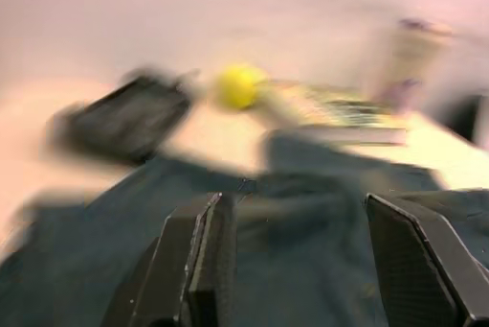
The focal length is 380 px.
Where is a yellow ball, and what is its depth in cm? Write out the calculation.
Pixel: (240, 84)
Edge pixels: (241, 64), (241, 109)
Size in the image = 109 − 64 = 45 px
Real size ≈ 6.9 cm
Distance = focal length × real size ÷ size in the image = 380 × 6.9 ÷ 45 = 58.3 cm
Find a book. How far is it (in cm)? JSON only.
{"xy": [344, 120], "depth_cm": 58.5}
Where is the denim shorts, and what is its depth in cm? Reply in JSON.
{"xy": [287, 291], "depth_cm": 27.8}
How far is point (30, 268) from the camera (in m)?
0.23
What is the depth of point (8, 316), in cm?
20.5
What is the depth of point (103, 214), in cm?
29.1
